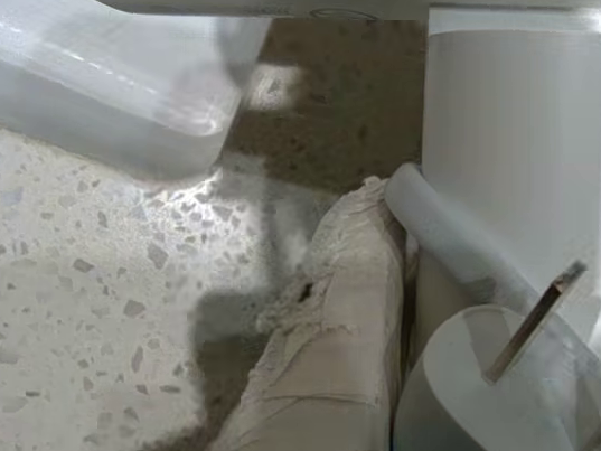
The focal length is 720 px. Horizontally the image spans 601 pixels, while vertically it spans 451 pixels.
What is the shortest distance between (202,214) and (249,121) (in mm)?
29

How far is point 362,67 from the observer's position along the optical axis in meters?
0.208

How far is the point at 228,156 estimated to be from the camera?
208 mm

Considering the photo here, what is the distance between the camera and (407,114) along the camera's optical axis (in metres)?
0.208

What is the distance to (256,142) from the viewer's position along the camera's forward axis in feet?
0.683

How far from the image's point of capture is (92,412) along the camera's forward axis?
0.209 metres

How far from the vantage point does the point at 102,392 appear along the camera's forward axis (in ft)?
0.687

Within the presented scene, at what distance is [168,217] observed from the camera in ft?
0.682

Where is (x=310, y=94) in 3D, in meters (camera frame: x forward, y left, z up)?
(0.208, -0.004, 0.037)

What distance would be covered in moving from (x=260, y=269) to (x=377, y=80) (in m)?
0.063

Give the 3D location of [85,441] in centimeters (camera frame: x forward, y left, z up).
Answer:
(21.0, 5.6, -5.9)

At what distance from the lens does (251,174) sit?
20.8 centimetres

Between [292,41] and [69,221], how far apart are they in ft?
0.250

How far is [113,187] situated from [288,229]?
0.047 meters

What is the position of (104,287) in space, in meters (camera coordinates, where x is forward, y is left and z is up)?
(0.208, 0.050, -0.017)

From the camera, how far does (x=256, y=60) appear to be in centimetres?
20.6

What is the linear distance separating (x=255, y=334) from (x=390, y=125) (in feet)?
0.230
